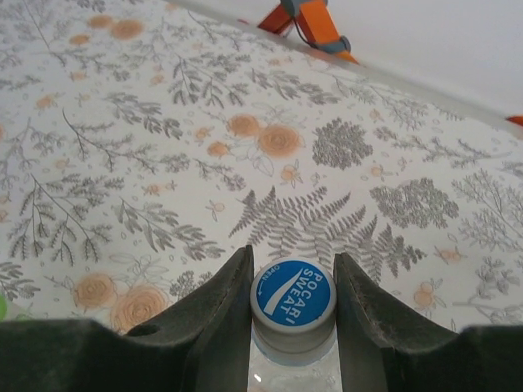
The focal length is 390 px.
[request] Grasp planning: width of the bottle cap seen at (293,294)?
[reply] 1.0 inches
